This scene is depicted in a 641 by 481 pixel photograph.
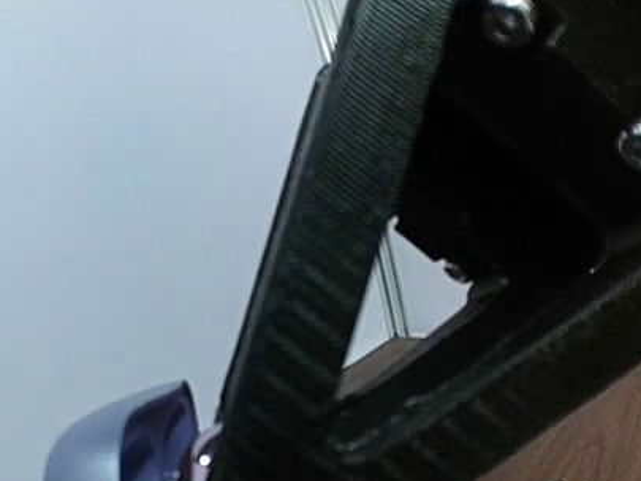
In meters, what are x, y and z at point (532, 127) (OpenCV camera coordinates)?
(0.025, -0.014, 0.059)

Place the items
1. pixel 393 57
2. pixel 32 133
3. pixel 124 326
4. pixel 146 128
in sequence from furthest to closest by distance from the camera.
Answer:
pixel 146 128 > pixel 124 326 > pixel 32 133 > pixel 393 57

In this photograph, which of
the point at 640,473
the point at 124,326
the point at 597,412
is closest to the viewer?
the point at 640,473

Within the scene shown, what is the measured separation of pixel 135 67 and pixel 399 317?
614mm

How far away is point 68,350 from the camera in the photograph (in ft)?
1.778

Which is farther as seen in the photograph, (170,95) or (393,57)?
(170,95)

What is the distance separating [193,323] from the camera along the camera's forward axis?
66.5 cm

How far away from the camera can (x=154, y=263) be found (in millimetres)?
636

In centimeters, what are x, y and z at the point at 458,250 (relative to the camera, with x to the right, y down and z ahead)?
(2.5, 0.2, 9.6)

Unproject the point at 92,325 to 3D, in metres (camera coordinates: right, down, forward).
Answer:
(-0.262, 0.095, 0.567)

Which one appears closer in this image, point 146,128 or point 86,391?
point 86,391

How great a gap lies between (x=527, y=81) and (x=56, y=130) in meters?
0.615

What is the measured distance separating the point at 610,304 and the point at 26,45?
666 mm

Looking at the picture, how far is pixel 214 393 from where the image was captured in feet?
2.204

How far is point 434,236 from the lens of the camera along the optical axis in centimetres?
9.7

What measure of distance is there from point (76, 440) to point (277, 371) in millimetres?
28

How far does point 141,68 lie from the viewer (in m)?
0.655

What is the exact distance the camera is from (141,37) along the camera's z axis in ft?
2.163

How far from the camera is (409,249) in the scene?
92.6 cm

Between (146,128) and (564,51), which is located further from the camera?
(146,128)

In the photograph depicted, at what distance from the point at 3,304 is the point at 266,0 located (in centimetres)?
63.2

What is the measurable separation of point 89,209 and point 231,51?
34.0 cm

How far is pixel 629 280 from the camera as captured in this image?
52 mm
